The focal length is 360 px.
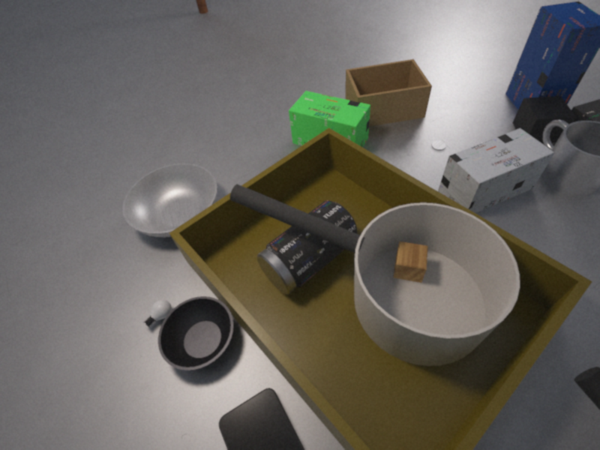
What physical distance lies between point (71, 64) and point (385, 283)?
1.025 metres

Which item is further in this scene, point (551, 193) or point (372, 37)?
point (372, 37)

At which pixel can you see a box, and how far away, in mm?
[542,115], 590 mm

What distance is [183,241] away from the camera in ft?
1.524

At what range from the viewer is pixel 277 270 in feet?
1.427

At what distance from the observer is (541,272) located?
0.416 metres

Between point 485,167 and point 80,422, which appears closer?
point 80,422

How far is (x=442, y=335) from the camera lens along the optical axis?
339mm

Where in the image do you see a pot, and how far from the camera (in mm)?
[448,286], 467 mm

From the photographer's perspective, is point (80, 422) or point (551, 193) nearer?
point (80, 422)

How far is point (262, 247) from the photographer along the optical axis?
53.7 cm

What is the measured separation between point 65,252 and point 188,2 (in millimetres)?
982

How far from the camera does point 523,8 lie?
0.943m

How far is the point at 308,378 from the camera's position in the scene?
41.6 cm

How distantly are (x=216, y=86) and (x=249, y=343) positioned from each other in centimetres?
62.4

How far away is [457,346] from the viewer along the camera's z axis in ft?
1.171

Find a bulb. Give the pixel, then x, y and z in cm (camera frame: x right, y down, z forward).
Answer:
(158, 312), at (-18.4, 11.4, 46.5)

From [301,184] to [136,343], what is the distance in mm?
339

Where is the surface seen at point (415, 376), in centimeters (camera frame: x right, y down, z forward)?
(13.1, 17.3, 40.7)

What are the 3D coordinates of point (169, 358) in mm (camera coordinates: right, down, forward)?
(-154, 158, 422)

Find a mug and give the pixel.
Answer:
(572, 162)
